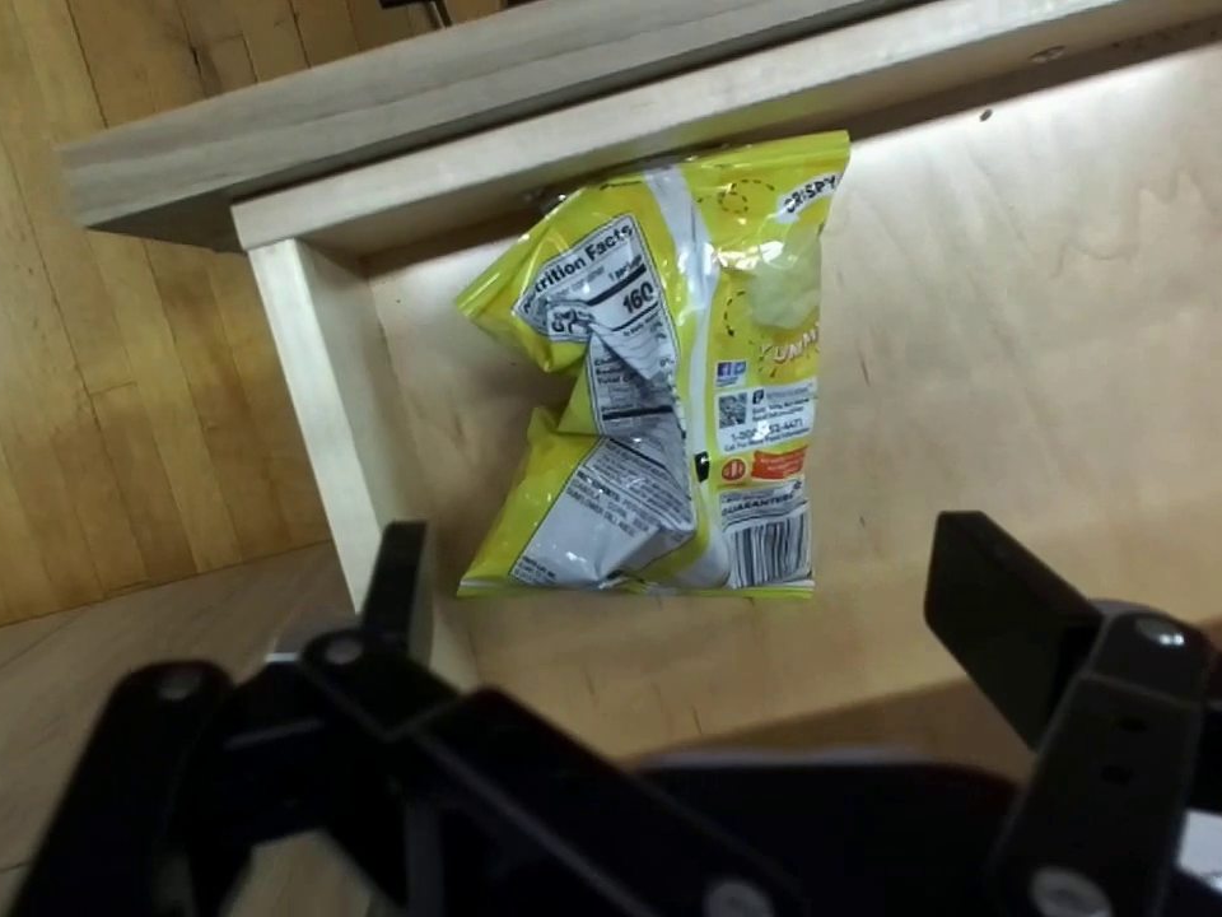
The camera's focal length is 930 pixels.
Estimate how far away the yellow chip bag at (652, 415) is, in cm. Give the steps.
Actual size ≈ 12.3 cm
Endpoints: (652, 589), (653, 168)
Size in pixels = √((653 - 652)² + (589 - 168)²) = 421 px
Depth = focal length × actual size / size in pixels = 930 × 12.3 / 421 = 27.2 cm
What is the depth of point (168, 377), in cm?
105.6
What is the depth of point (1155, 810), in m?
0.081
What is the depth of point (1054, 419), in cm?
32.0
